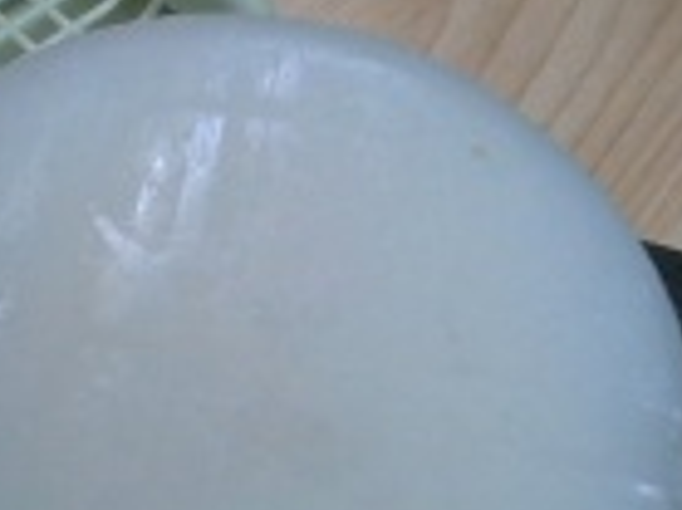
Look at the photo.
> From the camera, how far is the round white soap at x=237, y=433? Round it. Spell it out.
Seven centimetres
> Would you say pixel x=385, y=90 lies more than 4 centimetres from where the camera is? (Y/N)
Y
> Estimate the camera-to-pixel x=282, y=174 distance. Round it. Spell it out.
Seven centimetres
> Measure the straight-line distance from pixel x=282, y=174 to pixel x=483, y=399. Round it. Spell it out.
Two centimetres
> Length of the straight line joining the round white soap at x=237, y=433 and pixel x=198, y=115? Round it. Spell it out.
Two centimetres
